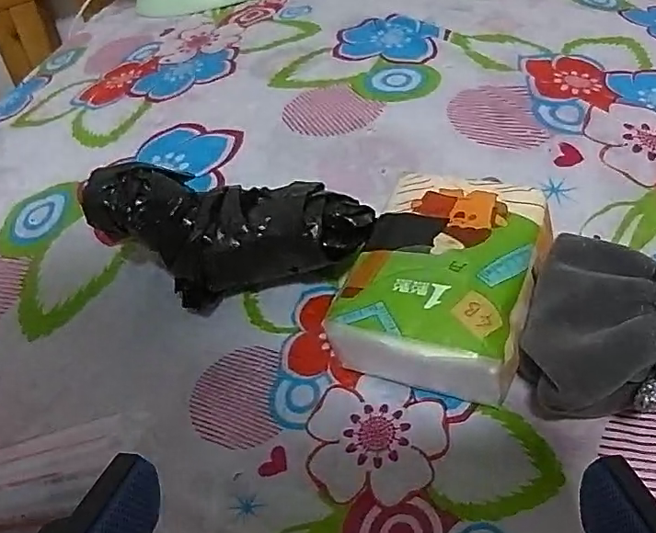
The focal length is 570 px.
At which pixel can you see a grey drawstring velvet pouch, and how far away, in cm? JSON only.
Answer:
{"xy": [626, 325], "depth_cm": 12.9}

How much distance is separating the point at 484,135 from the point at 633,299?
5.52 inches

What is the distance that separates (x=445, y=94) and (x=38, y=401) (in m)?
0.241

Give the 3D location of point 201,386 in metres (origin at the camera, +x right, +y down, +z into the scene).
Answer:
(-0.041, 0.038, 0.177)

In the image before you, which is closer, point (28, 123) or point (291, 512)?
point (291, 512)

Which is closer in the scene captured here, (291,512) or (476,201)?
(291,512)

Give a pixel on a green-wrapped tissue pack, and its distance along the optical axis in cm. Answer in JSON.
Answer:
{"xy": [445, 288], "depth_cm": 15.6}

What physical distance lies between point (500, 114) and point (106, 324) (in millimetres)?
205

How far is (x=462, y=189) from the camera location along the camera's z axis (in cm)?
18.6

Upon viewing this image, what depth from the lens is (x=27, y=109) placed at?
14.71 inches

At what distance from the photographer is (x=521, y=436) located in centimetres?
14.8

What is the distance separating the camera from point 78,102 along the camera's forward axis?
360mm

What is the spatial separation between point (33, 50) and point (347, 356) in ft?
2.350

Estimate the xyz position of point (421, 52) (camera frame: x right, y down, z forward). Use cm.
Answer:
(5.6, -13.2, 32.7)

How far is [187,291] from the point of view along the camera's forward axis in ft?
0.656

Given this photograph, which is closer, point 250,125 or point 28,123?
point 250,125

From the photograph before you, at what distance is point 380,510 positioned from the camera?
140 millimetres

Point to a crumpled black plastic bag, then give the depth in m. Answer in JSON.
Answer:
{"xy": [226, 237], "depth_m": 0.189}

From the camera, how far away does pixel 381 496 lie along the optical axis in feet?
0.470

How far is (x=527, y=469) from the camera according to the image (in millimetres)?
141
